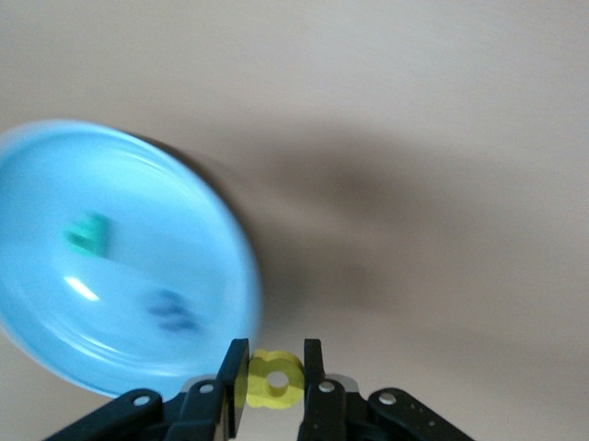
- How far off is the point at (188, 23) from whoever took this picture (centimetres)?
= 19.2
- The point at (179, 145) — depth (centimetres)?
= 21.6
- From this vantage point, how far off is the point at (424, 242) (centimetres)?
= 21.4
